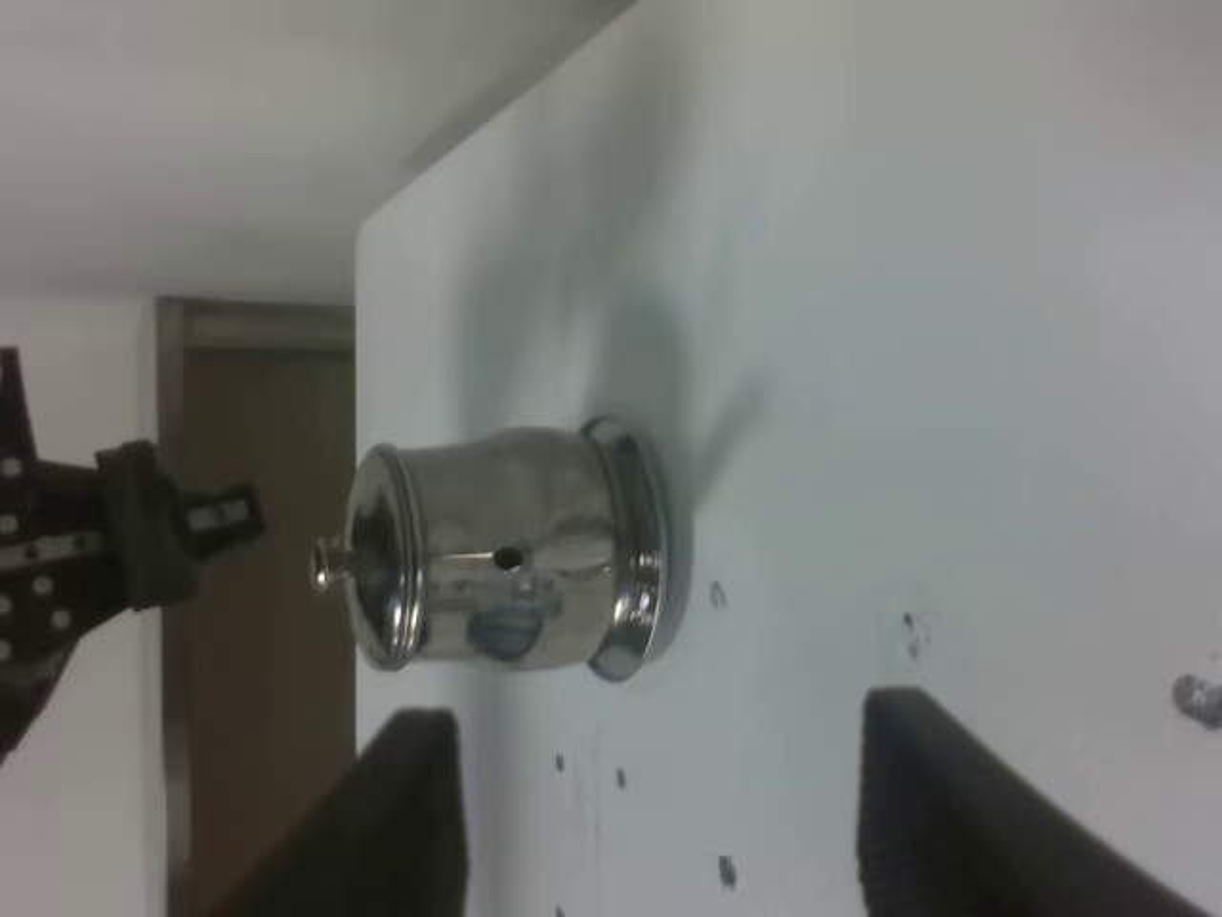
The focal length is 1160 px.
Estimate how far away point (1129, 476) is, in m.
0.255
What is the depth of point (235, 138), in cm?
70.0
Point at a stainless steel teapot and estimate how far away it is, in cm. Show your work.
Position in the image: (510, 549)
Edge pixels: (486, 657), (497, 435)
Apparent span = √((497 - 486)² + (657 - 435)²) = 222 px
Physical span ≈ 8.4 cm
Distance = focal length · physical span / apparent span = 1160 · 8.4 / 222 = 43.9 cm
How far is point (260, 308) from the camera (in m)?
1.058
